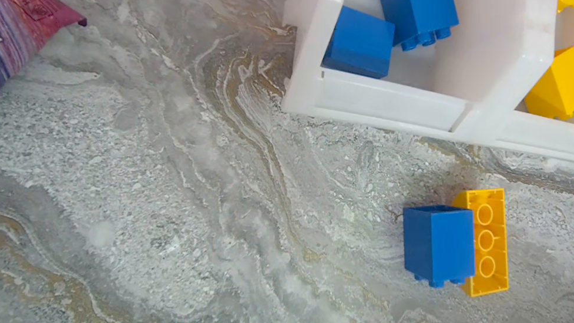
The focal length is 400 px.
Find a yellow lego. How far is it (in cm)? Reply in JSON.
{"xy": [483, 202], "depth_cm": 27.2}
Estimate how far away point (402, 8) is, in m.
0.24
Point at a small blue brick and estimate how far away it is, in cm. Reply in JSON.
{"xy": [358, 53], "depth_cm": 23.6}
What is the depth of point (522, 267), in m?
0.30
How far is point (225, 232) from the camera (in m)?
0.22
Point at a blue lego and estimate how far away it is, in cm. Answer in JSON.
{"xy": [436, 226], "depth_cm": 23.6}
